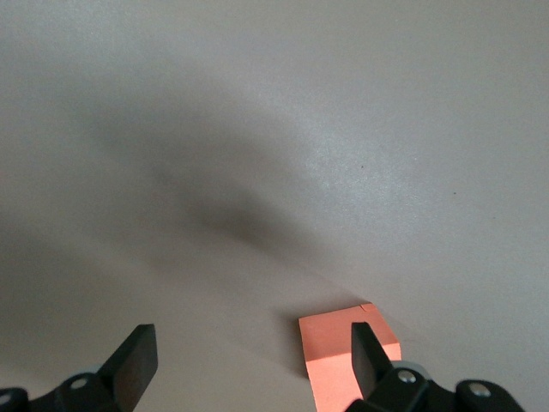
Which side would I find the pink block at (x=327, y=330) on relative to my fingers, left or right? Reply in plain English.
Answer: The pink block at (x=327, y=330) is positioned to the gripper's right.
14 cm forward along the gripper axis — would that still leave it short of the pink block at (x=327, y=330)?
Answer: No
